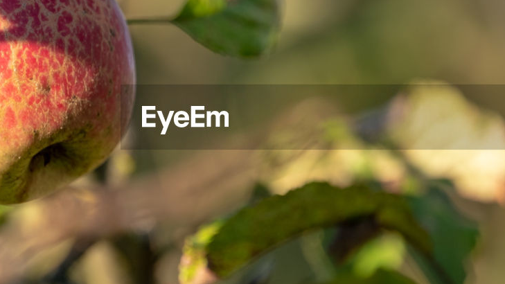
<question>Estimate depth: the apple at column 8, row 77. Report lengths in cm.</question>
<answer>29.3 cm</answer>
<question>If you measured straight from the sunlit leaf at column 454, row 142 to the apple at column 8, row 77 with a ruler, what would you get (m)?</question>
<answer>0.196 m</answer>
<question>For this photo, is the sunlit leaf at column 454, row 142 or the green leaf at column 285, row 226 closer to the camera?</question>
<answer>the green leaf</answer>
